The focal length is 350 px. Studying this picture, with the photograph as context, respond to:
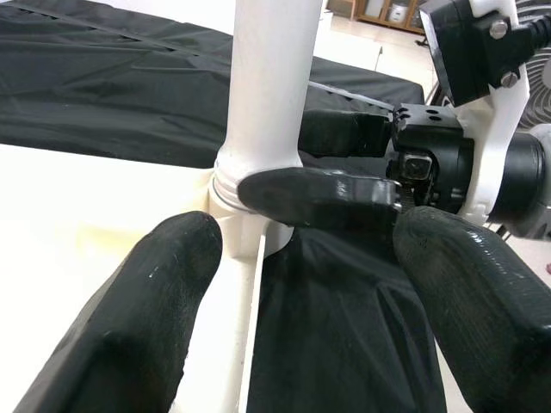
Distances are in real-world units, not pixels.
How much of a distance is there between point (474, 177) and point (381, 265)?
0.08 m

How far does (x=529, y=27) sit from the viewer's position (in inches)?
4.78

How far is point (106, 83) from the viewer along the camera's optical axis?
347mm

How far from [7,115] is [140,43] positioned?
246mm

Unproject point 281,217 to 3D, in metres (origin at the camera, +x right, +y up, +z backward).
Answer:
(0.002, -0.005, -0.164)

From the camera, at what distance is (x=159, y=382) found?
6.2 centimetres

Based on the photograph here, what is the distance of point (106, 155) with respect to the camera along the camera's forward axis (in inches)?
9.94

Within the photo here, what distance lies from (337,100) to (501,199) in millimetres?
342

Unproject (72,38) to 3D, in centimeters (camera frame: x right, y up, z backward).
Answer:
(-26.4, 21.7, -44.2)

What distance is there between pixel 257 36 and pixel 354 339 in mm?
148

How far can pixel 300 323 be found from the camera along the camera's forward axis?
174mm

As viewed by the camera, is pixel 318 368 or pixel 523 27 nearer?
pixel 523 27

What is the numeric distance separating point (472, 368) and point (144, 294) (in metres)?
0.06

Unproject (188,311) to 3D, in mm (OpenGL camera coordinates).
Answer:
(-19, -23, -74)

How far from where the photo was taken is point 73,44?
0.42 metres

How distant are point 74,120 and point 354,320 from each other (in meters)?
0.27

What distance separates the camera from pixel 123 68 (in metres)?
0.39

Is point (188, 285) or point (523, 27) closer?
point (188, 285)

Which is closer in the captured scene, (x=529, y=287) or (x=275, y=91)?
(x=529, y=287)

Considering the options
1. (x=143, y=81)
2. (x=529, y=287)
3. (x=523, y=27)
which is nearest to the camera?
(x=529, y=287)

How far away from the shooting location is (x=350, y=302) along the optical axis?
0.613 ft

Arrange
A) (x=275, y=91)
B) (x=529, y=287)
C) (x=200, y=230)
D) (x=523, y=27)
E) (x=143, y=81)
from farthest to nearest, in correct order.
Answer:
(x=143, y=81) > (x=275, y=91) > (x=523, y=27) > (x=200, y=230) > (x=529, y=287)

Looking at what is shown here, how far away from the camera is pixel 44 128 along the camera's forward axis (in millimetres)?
268
